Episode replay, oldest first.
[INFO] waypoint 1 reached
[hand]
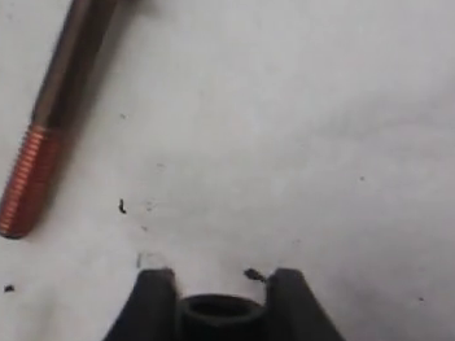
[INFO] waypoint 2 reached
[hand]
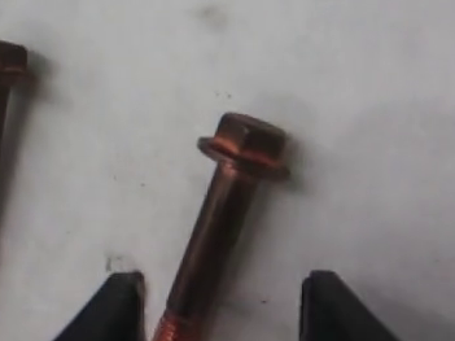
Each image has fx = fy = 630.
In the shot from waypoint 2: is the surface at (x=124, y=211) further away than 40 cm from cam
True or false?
false
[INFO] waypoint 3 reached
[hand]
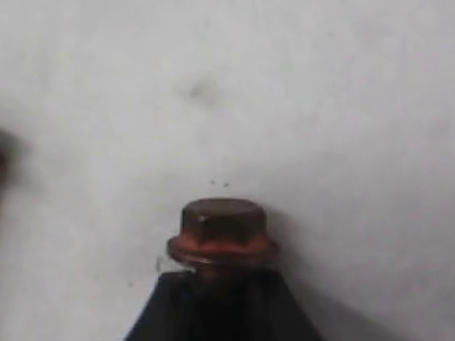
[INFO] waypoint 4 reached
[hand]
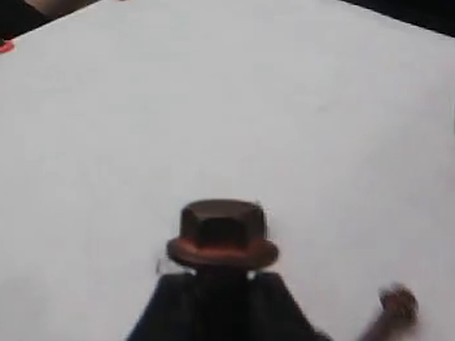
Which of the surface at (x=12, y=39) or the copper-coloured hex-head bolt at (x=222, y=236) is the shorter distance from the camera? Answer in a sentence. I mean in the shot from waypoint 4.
Of the two, the surface at (x=12, y=39) and the copper-coloured hex-head bolt at (x=222, y=236), the one nearest the camera is the copper-coloured hex-head bolt at (x=222, y=236).
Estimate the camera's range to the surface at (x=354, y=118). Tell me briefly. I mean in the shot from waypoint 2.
The surface at (x=354, y=118) is at a depth of 13.3 cm.
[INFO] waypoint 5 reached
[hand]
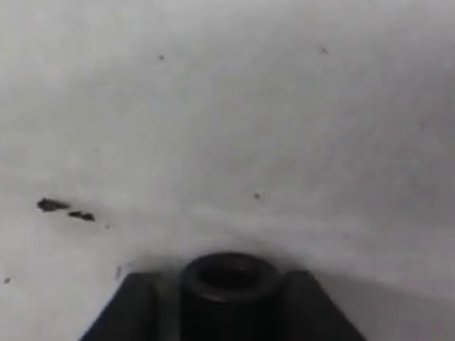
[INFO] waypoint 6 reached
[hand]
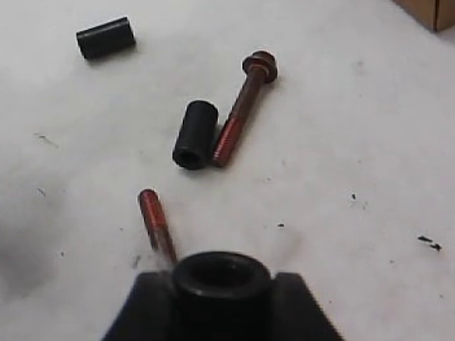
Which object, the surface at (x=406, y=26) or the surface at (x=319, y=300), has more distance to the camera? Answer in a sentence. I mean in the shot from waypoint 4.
Of the surface at (x=406, y=26) and the surface at (x=319, y=300), the more remote from the camera is the surface at (x=406, y=26).
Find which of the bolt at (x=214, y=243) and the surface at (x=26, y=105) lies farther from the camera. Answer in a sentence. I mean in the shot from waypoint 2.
Depth comparison of the bolt at (x=214, y=243) and the surface at (x=26, y=105): the farther is the surface at (x=26, y=105).
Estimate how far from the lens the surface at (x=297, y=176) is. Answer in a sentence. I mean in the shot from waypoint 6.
Looking through the camera, the surface at (x=297, y=176) is about 30.8 cm away.
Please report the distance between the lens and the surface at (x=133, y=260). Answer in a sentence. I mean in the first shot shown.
From the lens, the surface at (x=133, y=260) is about 16.0 cm away.
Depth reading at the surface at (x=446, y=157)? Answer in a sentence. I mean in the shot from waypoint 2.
The z-distance from the camera to the surface at (x=446, y=157) is 12.8 cm.
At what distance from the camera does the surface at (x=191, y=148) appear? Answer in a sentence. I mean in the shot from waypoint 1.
The estimated depth of the surface at (x=191, y=148) from the camera is 15.6 cm.
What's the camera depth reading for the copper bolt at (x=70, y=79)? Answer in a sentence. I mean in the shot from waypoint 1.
The copper bolt at (x=70, y=79) has a depth from the camera of 15.1 cm.
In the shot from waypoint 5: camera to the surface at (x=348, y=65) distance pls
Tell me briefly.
The surface at (x=348, y=65) sits 11.2 cm from the camera.
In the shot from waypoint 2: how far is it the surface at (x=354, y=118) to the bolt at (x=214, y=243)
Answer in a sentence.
The 3D distance between the surface at (x=354, y=118) and the bolt at (x=214, y=243) comes to 3.9 cm.
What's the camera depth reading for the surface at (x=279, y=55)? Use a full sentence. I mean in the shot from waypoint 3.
The distance from the camera to the surface at (x=279, y=55) comes out to 11.7 cm.
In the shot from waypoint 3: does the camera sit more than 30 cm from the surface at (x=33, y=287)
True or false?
false
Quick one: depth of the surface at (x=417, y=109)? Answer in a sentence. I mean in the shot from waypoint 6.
The z-distance from the camera to the surface at (x=417, y=109) is 32.2 cm.
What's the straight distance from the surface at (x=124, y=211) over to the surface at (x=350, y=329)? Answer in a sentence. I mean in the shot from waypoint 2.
The surface at (x=124, y=211) and the surface at (x=350, y=329) sit about 6.9 cm from each other.
